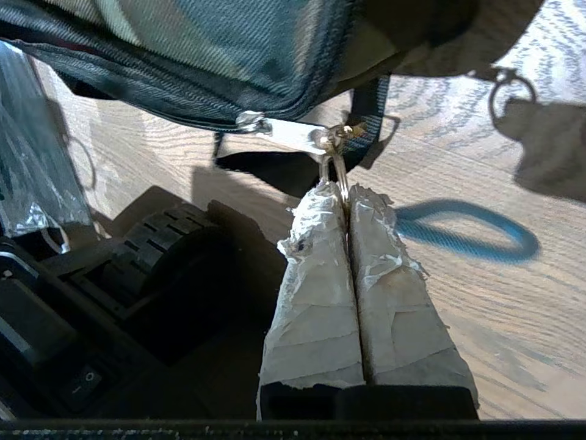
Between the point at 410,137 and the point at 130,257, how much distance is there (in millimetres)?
278

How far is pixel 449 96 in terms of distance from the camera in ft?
0.81

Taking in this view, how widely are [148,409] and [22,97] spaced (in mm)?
512

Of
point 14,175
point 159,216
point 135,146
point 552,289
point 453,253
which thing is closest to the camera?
point 552,289

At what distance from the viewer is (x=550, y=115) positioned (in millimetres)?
218

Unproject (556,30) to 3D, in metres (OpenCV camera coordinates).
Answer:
(0.139, -0.100, 0.199)

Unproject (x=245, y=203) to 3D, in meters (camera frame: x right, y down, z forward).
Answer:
(-0.051, -0.017, 0.423)

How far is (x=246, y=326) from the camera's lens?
16.79 inches

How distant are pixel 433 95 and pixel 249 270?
29.3cm

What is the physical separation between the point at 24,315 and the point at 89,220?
0.43 meters

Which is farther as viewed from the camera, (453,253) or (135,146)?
(135,146)

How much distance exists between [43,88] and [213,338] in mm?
452

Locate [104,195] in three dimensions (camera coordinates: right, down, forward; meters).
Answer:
(-0.296, -0.039, 0.628)

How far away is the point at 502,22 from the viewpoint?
0.697 feet

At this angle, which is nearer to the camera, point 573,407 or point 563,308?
point 563,308

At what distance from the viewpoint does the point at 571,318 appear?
26.7 cm

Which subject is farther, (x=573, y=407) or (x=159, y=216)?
(x=159, y=216)

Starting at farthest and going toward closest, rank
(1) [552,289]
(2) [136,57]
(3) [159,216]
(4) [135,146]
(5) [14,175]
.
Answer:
(5) [14,175] > (4) [135,146] > (3) [159,216] > (1) [552,289] > (2) [136,57]

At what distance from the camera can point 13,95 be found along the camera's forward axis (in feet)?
1.86

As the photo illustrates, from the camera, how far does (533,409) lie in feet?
1.07

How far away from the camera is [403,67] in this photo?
0.26 metres

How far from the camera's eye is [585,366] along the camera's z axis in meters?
0.28

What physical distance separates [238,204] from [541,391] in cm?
33.0
